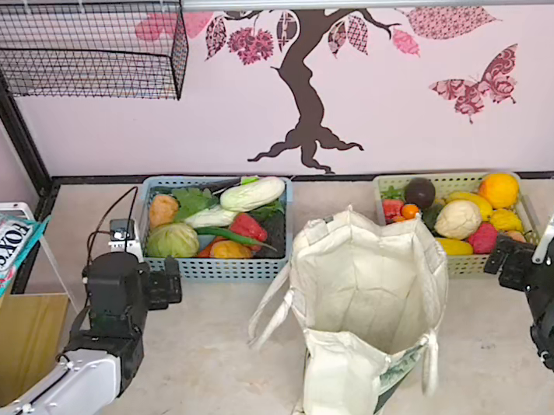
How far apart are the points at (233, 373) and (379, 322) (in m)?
0.27
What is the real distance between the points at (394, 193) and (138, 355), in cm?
63.7
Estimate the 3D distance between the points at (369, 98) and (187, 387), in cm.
65.7
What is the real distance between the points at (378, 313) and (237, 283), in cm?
26.4
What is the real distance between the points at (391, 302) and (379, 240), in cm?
20.1
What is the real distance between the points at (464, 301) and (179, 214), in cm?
55.8
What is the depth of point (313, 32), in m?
1.02
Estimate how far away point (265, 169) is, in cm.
126.0
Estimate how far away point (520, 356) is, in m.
0.97
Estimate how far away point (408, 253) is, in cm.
87.5
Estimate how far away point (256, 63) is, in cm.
106.9
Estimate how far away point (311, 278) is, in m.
0.88
